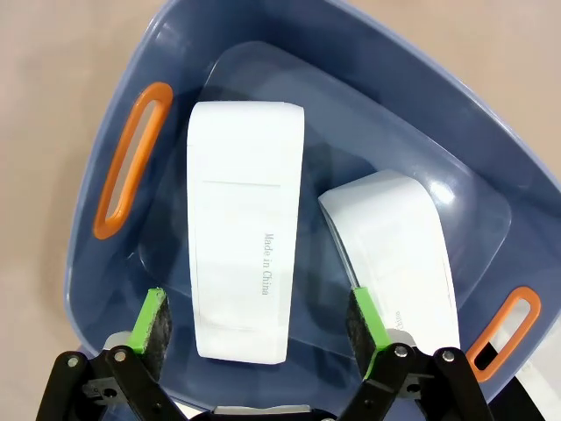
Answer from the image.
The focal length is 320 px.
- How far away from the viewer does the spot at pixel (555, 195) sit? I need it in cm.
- 13.2 cm
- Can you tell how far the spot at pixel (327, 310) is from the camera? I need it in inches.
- 9.1 in
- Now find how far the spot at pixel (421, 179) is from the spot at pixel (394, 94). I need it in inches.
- 2.8 in
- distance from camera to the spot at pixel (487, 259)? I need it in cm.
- 22.6 cm
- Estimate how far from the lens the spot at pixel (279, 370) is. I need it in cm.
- 20.1 cm
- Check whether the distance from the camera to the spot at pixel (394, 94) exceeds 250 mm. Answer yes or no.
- No
